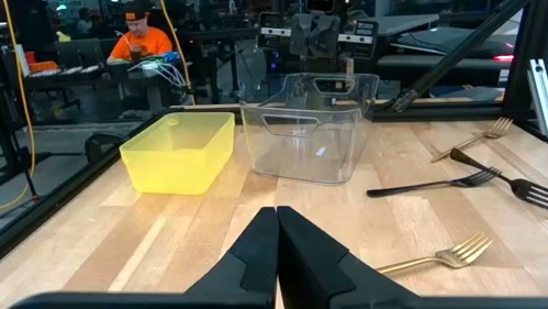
- What distance is the yellow tray at (x=175, y=155) from the camera at (inches)?
- Approx. 18.4 inches
- how much do we shift the wrist sideways to center the fingers on the gold fork at (x=458, y=257)
I need it in inches.
- 7.7 inches right
- depth from camera for the gold fork at (x=458, y=257)
I need it in inches.
- Approx. 13.2 inches
- Looking at the image, does the yellow tray at (x=175, y=155) sit to the right of the end effector? Reply YES or NO.
- NO
